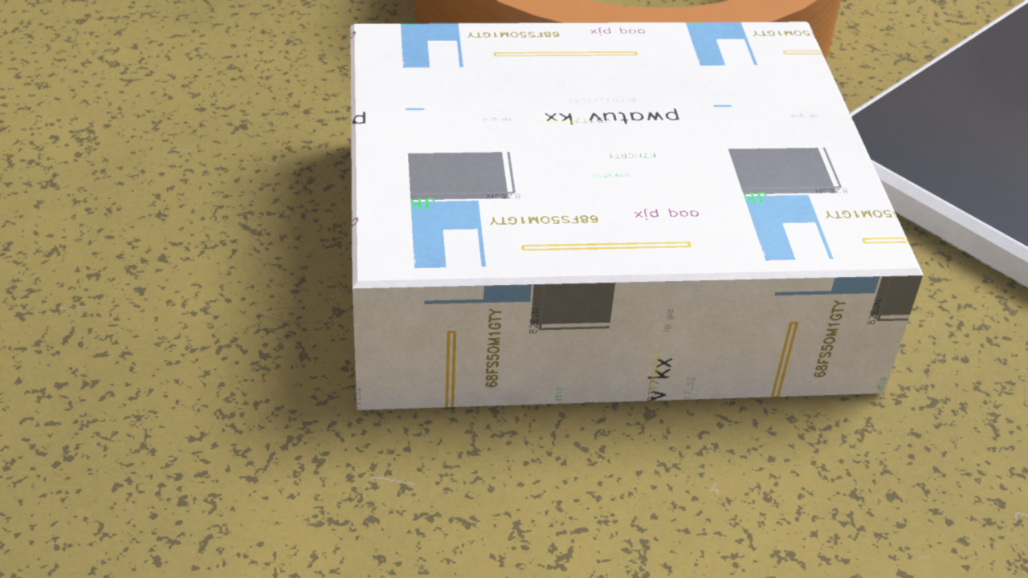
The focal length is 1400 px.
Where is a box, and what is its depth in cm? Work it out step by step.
Position in the image: (614, 217)
Edge pixels: (351, 217), (893, 210)
Span in the image = sqrt((893 - 351)^2 + (217 - 210)^2) = 542 px
True span: about 8.8 cm
Depth = focal length * true span / span in the image = 1400 * 8.8 / 542 = 22.7 cm
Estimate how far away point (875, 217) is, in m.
0.229
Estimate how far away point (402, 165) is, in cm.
23.3
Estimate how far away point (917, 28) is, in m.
0.328
